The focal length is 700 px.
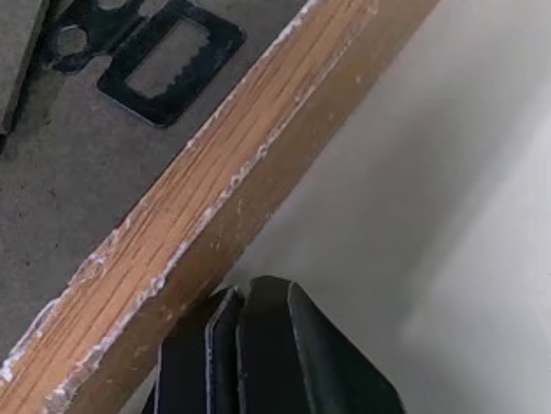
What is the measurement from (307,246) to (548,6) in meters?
0.059

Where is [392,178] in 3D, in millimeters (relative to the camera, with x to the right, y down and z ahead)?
(18, -4, 115)

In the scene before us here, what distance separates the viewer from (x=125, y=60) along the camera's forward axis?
10.4cm

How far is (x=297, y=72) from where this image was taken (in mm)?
96

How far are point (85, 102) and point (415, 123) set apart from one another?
2.11 inches

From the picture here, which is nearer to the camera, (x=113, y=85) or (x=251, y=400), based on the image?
(x=251, y=400)

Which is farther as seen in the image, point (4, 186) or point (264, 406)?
point (4, 186)

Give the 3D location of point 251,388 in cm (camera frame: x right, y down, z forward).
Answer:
(-0.2, 1.8, 7.0)

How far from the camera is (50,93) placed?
0.103 metres

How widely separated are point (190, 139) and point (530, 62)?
61 mm

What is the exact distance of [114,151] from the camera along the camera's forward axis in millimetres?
98

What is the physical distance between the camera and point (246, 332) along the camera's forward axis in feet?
0.252

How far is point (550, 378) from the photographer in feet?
0.331

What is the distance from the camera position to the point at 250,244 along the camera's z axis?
0.366ft

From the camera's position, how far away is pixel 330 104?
0.331 feet

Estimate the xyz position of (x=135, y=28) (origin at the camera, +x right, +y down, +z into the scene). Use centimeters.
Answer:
(-2.1, -2.7, 10.6)

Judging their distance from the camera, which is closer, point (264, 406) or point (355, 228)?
point (264, 406)

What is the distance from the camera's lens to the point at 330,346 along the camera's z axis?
0.075 metres

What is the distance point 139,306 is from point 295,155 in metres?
0.032

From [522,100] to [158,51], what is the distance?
2.34 inches

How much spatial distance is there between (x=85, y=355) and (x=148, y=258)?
1.5 centimetres
